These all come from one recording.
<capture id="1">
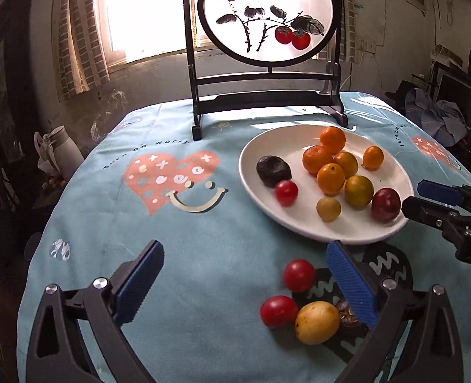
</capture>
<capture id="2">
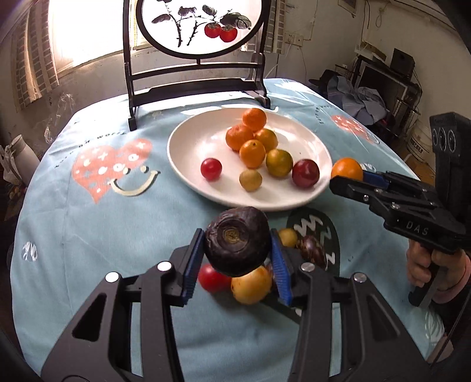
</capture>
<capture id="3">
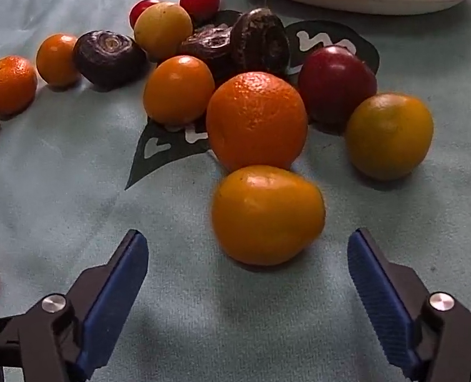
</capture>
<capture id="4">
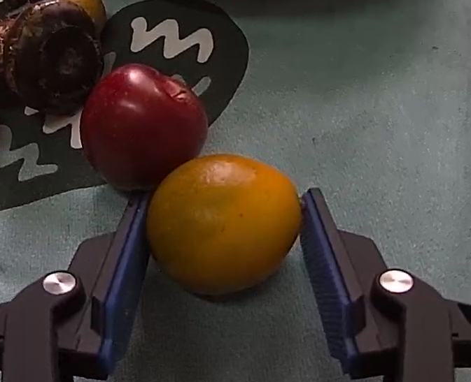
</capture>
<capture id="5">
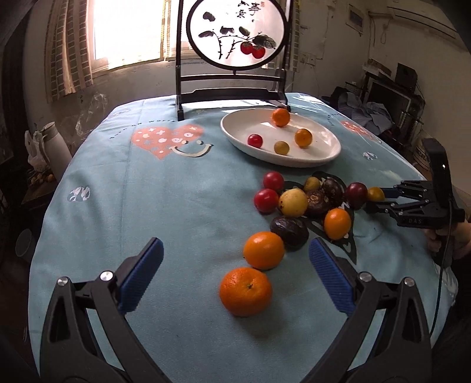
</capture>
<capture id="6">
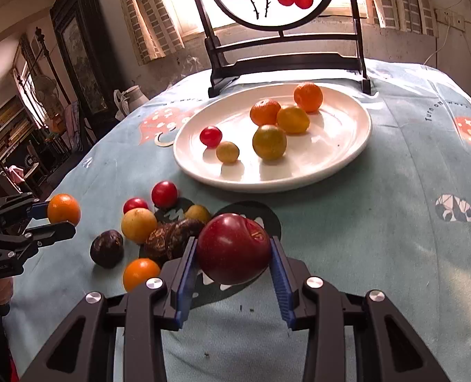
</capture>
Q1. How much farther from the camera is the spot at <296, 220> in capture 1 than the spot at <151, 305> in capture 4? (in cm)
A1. 9.6

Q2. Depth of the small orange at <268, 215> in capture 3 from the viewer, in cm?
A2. 11.5

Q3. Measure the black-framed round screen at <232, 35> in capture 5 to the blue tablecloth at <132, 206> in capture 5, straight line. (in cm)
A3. 51.9

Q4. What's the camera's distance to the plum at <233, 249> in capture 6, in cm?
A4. 9.7

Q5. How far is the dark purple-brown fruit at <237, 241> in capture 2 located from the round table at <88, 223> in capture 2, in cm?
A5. 20.0

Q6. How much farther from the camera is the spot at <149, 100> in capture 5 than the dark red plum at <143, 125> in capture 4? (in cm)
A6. 45.6

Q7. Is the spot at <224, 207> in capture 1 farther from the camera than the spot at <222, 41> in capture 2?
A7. no

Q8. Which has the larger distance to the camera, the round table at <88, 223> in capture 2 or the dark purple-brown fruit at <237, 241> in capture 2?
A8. round table

